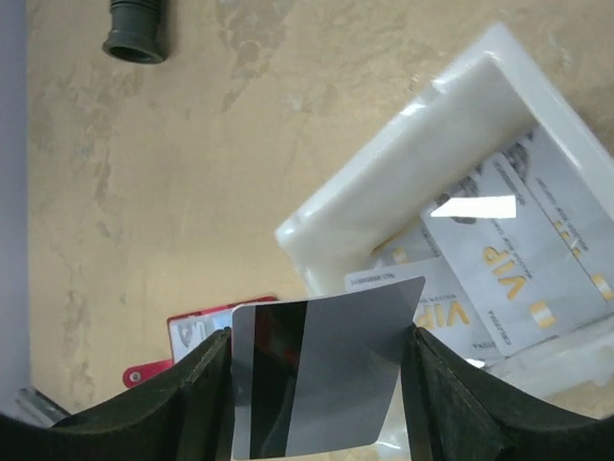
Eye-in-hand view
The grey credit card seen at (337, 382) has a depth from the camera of 0.128 m.
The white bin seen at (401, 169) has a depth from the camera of 0.209 m.
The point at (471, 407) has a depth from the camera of 0.073 m.
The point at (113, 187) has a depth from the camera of 0.547 m.
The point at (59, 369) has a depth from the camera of 0.682 m.
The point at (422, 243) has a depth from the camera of 0.257 m.
